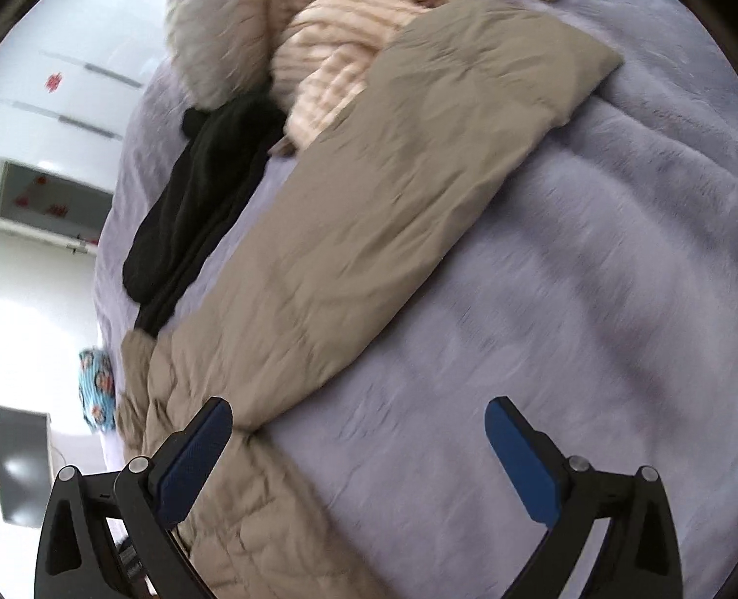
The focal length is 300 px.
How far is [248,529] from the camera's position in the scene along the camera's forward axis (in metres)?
0.179

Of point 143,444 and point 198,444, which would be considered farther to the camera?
point 143,444

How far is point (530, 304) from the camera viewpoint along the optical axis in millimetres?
143

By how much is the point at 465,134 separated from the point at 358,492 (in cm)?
24.5

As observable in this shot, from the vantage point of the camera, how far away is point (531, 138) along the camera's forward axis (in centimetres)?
14.3

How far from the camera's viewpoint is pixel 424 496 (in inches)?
5.70

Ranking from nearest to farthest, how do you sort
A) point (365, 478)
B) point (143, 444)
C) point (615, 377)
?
point (615, 377), point (365, 478), point (143, 444)

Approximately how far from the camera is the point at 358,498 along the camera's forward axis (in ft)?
0.541

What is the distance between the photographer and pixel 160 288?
16.95 inches

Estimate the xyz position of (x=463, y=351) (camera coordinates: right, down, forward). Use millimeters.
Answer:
(54, 29, 165)

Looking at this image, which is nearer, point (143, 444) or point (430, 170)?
point (430, 170)

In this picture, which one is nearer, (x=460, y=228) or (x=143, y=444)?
(x=460, y=228)

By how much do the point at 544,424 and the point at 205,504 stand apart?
0.287m

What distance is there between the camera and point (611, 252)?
117 mm

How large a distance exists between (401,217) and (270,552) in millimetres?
264

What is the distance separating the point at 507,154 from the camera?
5.99 inches

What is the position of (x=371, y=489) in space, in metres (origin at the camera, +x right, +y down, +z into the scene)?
(0.002, 0.119, 0.163)

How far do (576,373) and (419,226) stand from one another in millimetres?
124

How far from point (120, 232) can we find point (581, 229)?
1.122m

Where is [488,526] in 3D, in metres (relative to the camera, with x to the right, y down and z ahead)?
(0.066, 0.123, 0.122)

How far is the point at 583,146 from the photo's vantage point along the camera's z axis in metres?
0.130

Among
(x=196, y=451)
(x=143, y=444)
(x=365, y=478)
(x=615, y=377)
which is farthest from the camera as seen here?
(x=143, y=444)

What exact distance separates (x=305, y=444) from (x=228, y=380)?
10.7 cm
